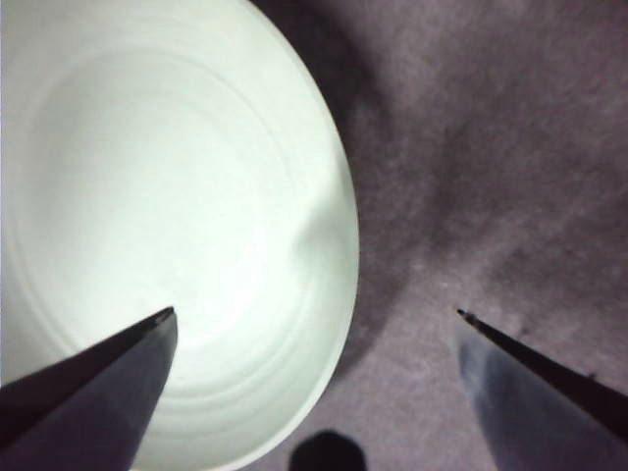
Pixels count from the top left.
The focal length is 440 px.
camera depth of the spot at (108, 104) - 18.5 cm
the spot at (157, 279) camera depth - 19.6 cm
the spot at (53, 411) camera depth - 7.7 cm
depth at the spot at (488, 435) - 11.4 cm
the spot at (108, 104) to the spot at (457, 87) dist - 13.9 cm
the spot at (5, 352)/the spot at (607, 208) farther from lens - the spot at (5, 352)
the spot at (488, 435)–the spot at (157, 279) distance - 14.5 cm
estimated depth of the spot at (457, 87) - 14.6 cm
